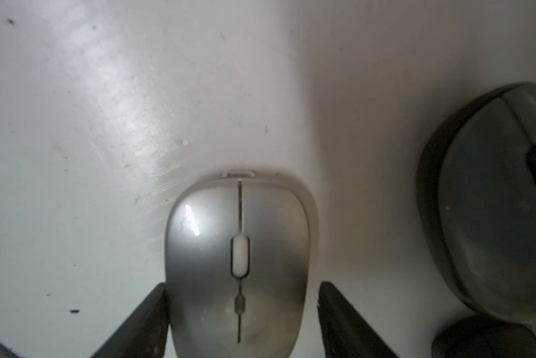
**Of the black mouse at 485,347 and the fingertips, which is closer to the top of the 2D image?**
The fingertips.

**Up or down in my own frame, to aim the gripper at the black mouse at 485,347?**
Down.

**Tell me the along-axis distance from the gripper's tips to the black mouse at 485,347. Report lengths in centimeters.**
About 1.2 cm.

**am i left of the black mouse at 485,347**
Yep.

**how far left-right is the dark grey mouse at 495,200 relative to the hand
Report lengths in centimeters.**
Right by 9.5 cm.

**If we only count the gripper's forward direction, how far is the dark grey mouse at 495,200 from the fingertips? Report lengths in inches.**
About 0.3 in.

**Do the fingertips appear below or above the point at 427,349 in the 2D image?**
Above.

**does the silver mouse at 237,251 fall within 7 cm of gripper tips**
Yep.

